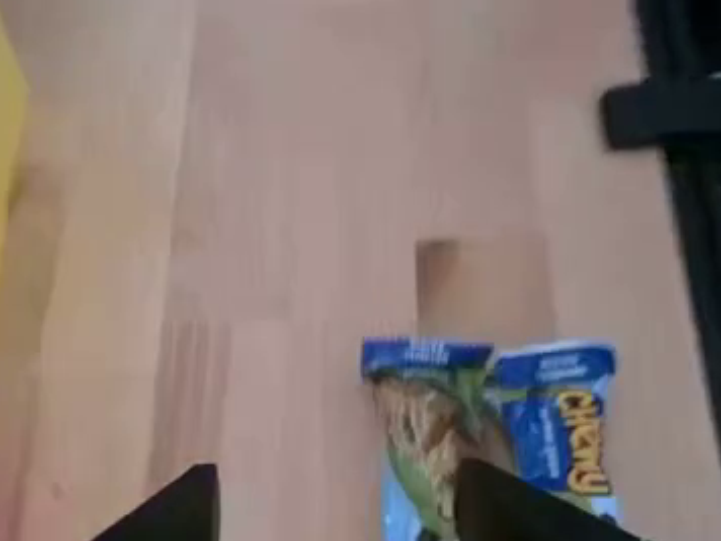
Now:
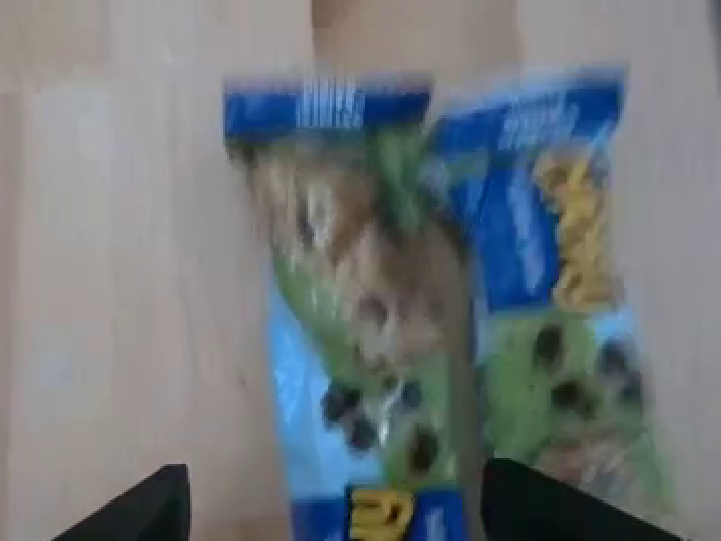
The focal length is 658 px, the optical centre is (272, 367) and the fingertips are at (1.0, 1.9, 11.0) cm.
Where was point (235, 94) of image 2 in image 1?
[368, 344]
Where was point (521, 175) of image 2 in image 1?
[549, 399]
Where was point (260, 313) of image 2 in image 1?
[376, 484]
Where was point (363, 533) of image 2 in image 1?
out of view
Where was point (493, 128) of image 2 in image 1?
[532, 367]
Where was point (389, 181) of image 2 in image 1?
[464, 401]
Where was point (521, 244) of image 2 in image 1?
[548, 445]
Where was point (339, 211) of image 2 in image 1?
[431, 420]
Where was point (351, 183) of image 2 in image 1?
[439, 402]
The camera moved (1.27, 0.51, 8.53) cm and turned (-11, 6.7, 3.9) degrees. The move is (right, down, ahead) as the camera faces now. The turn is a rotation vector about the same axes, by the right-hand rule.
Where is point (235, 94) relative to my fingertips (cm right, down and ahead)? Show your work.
Same point in image 1: (368, 344)
Lens distortion: small
Corrected for the turn = (368, 344) rotated by (11, -6.7, -3.9) degrees = (286, 212)
Disparity in y = 212 - 94 = 118 px
Pixels from centre = 212 - 367 = -155 px
Depth = (focal length * move down - pixels from centre * move ahead) / disparity = (658 * 0.51 - (-155) * 8.53) / 118 = (335.58 - (-1322.15)) / 118 = 1657.73 / 118 = 14.0 cm
Right of the camera = (x - centre x) * depth / focal length = (235 - 272) * 14.0 / 658 = -0.8 cm
Down from the camera = (y - centre y) * depth / focal length = (94 - 367) * 14.0 / 658 = -5.8 cm
From the fingertips = (right, down, depth) - fingertips = (-0.8, -5.8, 14.0) - (1.0, 1.9, 11.0) = (-1.8, -7.7, 3.0) cm
Would closing now pinch that exact spot? no
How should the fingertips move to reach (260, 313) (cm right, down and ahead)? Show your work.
Same point in image 1: (376, 484)
Lens distortion: small
Corrected for the turn = (376, 484) rotated by (11, -6.7, -3.9) degrees = (300, 351)
Disparity in x = 300 - 260 = 40 px
Pixels from centre = 300 - 272 = 28 px
Depth = (focal length * move right - pixels from centre * move ahead) / disparity = (658 * 1.27 - 28 * 8.53) / 40 = (835.66 - 238.84) / 40 = 596.82 / 40 = 14.9 cm
Right of the camera = (x - centre x) * depth / focal length = (260 - 272) * 14.9 / 658 = -0.3 cm
Down from the camera = (y - centre y) * depth / focal length = (313 - 367) * 14.9 / 658 = -1.2 cm
From the fingertips = (right, down, depth) - fingertips = (-0.3, -1.2, 14.9) - (1.0, 1.9, 11.0) = (-1.3, -3.1, 3.9) cm
Would closing now pinch that exact spot? no
